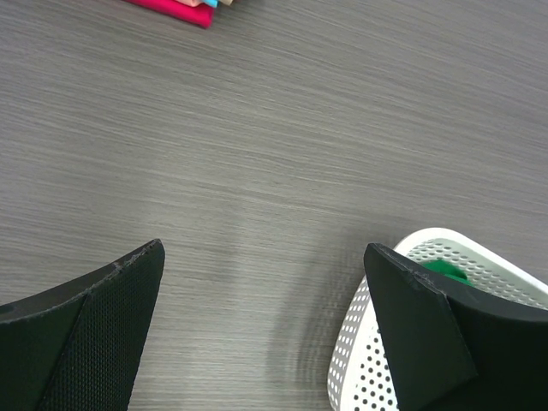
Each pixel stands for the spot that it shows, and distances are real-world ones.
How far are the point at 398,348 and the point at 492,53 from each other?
0.600m

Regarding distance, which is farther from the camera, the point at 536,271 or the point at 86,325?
the point at 536,271

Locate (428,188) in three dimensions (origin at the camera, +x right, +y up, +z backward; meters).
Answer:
(0.204, 0.025, -0.444)

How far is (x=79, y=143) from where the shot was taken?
0.331 meters

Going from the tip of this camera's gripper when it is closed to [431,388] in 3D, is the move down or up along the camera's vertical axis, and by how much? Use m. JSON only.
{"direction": "down", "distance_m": 0.031}

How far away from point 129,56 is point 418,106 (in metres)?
0.374

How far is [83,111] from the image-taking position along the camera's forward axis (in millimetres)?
338

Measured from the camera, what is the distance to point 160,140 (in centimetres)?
35.5

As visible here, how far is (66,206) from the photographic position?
317mm

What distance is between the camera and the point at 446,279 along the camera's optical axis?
0.098 meters

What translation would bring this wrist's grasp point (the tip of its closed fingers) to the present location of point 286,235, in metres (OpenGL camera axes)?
(0.016, -0.012, -0.226)

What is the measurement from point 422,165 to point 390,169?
0.174ft

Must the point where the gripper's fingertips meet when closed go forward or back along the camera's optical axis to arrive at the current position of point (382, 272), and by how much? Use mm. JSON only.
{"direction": "back", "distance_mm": 23}

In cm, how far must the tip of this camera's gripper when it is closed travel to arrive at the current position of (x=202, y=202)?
22.0

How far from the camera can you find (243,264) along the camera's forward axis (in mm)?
355

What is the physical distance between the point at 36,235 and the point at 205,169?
0.169m

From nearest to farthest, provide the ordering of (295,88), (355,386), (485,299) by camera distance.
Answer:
(485,299), (355,386), (295,88)

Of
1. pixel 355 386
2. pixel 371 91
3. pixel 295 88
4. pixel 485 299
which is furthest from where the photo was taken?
pixel 371 91

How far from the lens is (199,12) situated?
374 mm

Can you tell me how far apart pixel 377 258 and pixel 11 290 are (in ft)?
1.047

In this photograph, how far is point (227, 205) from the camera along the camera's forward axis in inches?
14.28

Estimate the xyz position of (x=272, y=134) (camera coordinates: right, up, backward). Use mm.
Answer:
(-3, 86, -394)

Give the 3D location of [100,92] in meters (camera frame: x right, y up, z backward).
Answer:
(-0.181, 0.119, -0.346)

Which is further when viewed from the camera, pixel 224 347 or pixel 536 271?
pixel 536 271

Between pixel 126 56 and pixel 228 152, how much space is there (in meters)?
0.151

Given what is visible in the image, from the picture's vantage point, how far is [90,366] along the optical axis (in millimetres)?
86

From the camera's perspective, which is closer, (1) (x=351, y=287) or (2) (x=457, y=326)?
(2) (x=457, y=326)
